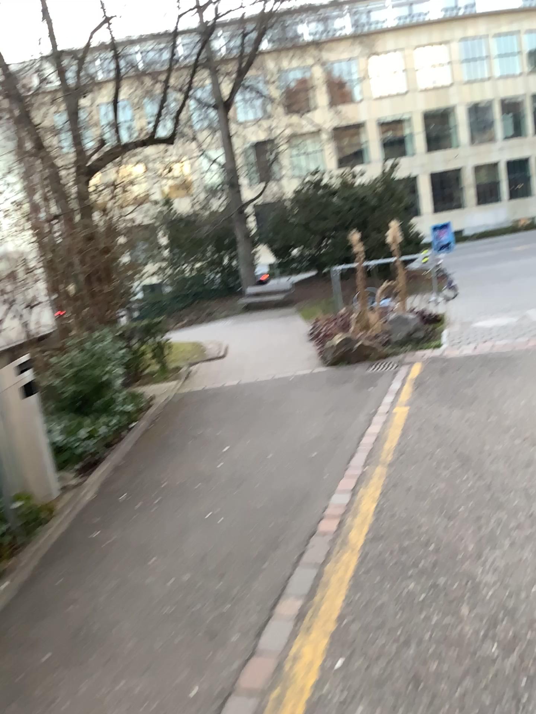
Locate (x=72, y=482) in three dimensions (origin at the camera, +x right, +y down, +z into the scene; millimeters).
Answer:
(-1456, 1001, 4438)

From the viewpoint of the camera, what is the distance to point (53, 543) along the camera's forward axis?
3604mm

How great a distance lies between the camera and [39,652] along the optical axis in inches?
99.6

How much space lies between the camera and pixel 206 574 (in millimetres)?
2998

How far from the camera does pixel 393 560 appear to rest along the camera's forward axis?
285cm

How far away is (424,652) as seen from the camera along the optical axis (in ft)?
7.08

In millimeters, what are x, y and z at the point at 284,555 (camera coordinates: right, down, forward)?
(94, 1075, 3088)

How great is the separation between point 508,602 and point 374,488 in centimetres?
143

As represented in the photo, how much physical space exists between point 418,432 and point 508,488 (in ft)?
4.16

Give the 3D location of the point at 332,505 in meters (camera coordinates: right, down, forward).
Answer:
(0.40, 0.95, 3.61)

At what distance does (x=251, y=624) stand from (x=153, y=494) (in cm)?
190

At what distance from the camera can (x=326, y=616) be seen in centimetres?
249

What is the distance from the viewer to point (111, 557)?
3330mm

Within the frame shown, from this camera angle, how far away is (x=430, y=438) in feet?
14.7

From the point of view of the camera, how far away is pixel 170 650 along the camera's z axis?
2424 mm

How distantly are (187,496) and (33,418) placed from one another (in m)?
1.22
